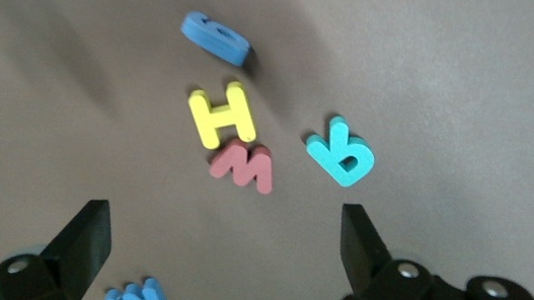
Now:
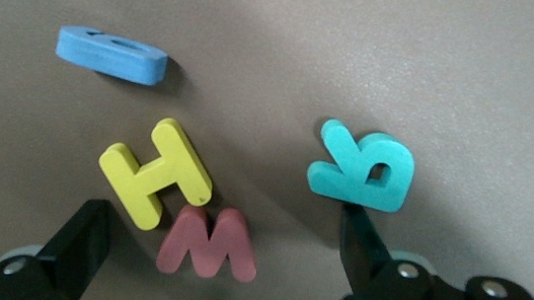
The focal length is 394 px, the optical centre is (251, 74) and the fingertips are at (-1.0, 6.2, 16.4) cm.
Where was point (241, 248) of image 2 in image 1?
[265, 173]
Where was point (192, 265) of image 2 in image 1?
[232, 176]
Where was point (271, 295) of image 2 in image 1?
[276, 205]
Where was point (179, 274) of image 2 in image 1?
[221, 179]
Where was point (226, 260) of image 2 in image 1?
[254, 178]
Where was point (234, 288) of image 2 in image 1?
[254, 196]
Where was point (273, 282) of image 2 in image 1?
[281, 197]
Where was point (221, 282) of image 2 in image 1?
[248, 191]
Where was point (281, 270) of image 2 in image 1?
[287, 192]
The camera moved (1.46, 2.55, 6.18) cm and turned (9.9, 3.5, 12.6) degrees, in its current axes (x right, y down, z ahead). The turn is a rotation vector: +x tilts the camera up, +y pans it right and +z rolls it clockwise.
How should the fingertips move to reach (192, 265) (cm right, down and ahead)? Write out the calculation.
Match in image 1: (232, 176)
Lens distortion: small
With the camera's turn undone = (232, 176) rotated by (-9.9, -3.5, -12.6) degrees = (238, 257)
Parallax in x = 238 - 192 = 46 px
Pixels from centre = 238 - 251 = -13 px
Depth = (focal length * move right - pixels from centre * move ahead) / parallax = (394 * 1.46 - (-13) * 6.18) / 46 = (575.24 - (-80.34)) / 46 = 655.58 / 46 = 14.3 cm
Right of the camera = (x - centre x) * depth / focal length = (192 - 251) * 14.3 / 394 = -2.1 cm
Down from the camera = (y - centre y) * depth / focal length = (265 - 74) * 14.3 / 394 = 6.9 cm
From the fingertips = (right, down, depth) - fingertips = (-2.1, 6.9, 14.3) - (-1.0, 6.2, 16.4) = (-1.1, 0.7, -2.1) cm
Between the fingers? yes
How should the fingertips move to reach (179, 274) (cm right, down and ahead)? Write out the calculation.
Match in image 1: (221, 179)
Lens distortion: small
With the camera's turn undone = (221, 179) rotated by (-9.9, -3.5, -12.6) degrees = (227, 264)
Parallax in x = 227 - 179 = 48 px
Pixels from centre = 227 - 251 = -24 px
Depth = (focal length * move right - pixels from centre * move ahead) / parallax = (394 * 1.46 - (-24) * 6.18) / 48 = (575.24 - (-148.32)) / 48 = 723.56 / 48 = 15.1 cm
Right of the camera = (x - centre x) * depth / focal length = (179 - 251) * 15.1 / 394 = -2.8 cm
Down from the camera = (y - centre y) * depth / focal length = (274 - 74) * 15.1 / 394 = 7.7 cm
From the fingertips = (right, down, depth) - fingertips = (-2.8, 7.7, 15.1) - (-1.0, 6.2, 16.4) = (-1.8, 1.5, -1.3) cm
Between the fingers? maybe
